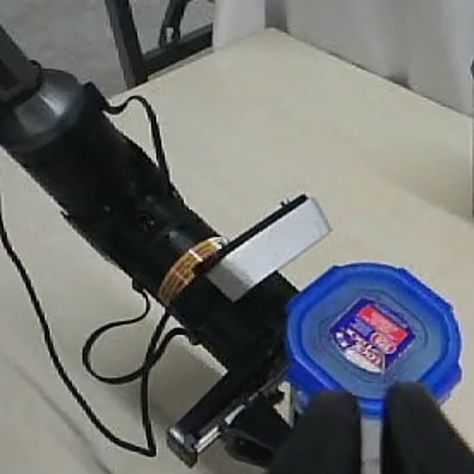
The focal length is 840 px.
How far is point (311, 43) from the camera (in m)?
1.019
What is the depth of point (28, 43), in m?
2.541
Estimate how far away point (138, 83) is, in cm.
148.4
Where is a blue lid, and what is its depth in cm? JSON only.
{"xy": [370, 328], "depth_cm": 40.8}
